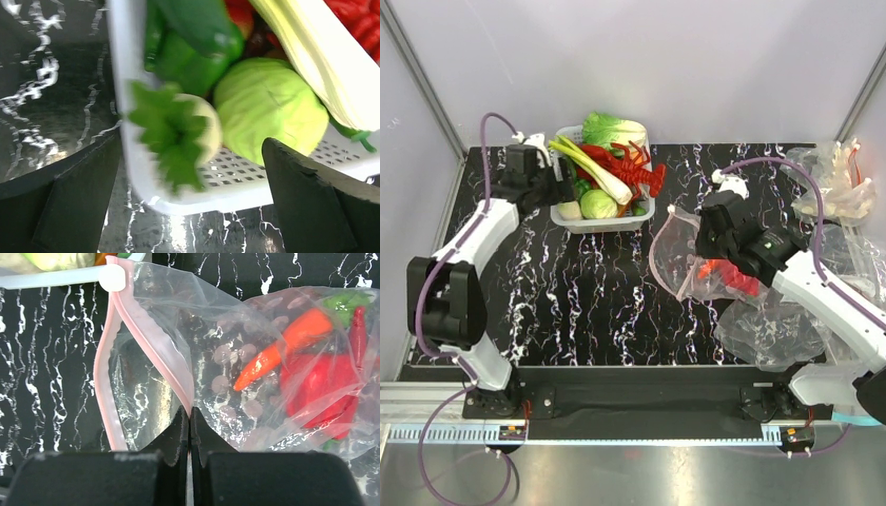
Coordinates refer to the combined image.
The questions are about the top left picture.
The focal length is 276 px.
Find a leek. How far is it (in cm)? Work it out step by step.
Pixel: (321, 44)
Edge pixels: (281, 44), (327, 6)
Span in the image = √((327 - 281)² + (44 - 6)²) = 60 px
Physical span ≈ 4.0 cm
Distance from the camera = focal length · physical span / span in the image = 276 · 4.0 / 60 = 18.4 cm
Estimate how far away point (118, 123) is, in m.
0.287
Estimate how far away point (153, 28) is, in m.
0.221
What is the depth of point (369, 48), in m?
0.215
